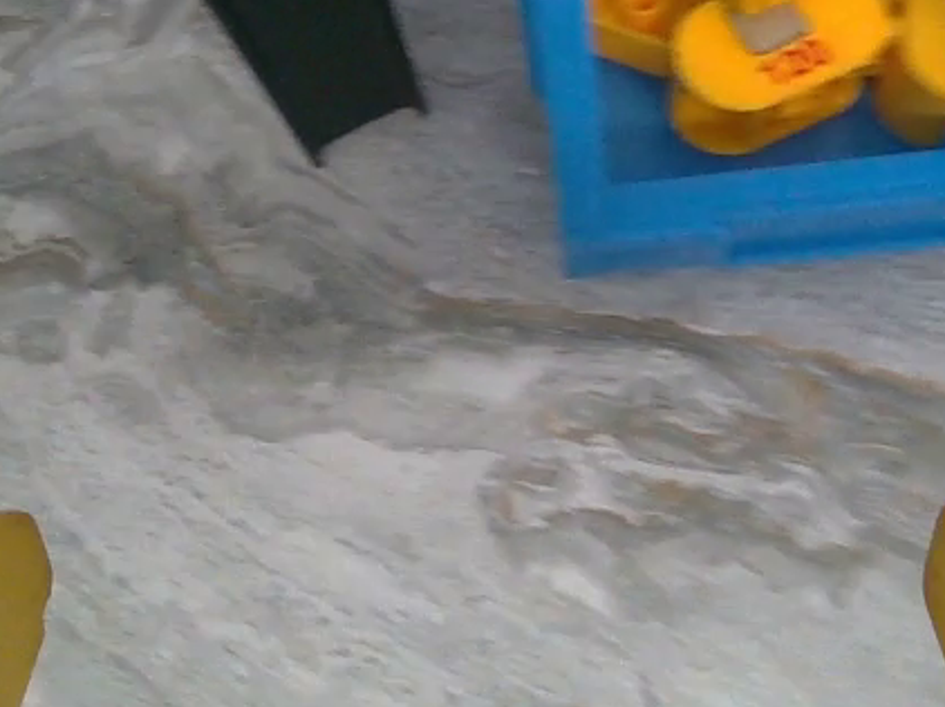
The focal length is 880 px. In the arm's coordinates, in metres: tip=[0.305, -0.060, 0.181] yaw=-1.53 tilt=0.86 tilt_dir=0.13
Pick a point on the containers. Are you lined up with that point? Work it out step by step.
Containers: at (796, 224)
Where the gripper would land, going straight down: (541, 591)
Offset right in the picture ≈ 0.071 m
Offset up in the picture ≈ 0.087 m
Picture right, in the arm's axes = (cos(yaw), sin(yaw)) = (cos(-1.53), sin(-1.53)) = (0.041, -0.999)
Picture up, in the arm's axes = (-sin(yaw), cos(yaw)) = (0.999, 0.041)
Move = offset right × picture right + offset up × picture up = 0.071 × (0.041, -0.999) + 0.087 × (0.999, 0.041) = (0.090, -0.067) m
Target = tip + move = (0.305, -0.060) + (0.090, -0.067) = (0.395, -0.127) m
Distance to move = √(0.090² + (-0.067)²) = 0.112 m
Lined up (within 0.02 m)? 0.112 ≥ 0.02, so no
